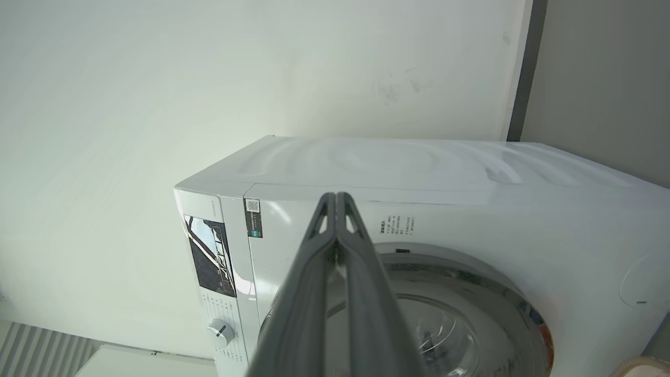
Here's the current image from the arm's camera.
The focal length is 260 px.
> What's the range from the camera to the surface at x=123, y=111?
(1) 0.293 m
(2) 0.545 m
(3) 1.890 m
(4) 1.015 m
4
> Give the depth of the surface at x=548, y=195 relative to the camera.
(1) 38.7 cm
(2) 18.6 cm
1
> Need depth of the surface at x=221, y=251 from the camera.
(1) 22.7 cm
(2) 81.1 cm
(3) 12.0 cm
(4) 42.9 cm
4
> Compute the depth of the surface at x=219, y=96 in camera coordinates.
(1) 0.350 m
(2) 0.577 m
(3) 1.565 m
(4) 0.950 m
4
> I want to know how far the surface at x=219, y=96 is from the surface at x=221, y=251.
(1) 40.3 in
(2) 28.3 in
2
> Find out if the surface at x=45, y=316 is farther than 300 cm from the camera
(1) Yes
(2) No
2
